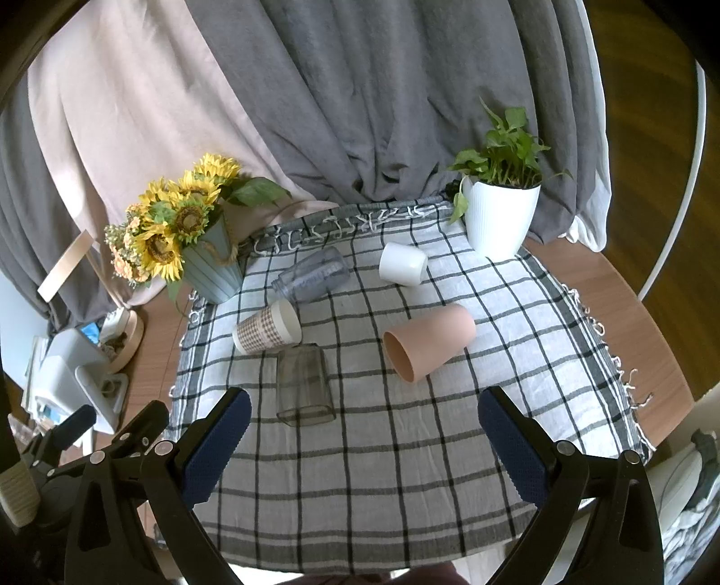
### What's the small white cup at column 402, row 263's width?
0.075 metres

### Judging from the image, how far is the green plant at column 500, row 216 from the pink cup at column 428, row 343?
0.254 metres

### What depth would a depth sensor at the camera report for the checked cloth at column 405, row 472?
0.276 metres

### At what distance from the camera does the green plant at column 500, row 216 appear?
0.395 metres

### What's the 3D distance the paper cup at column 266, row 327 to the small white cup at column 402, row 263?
0.227 metres

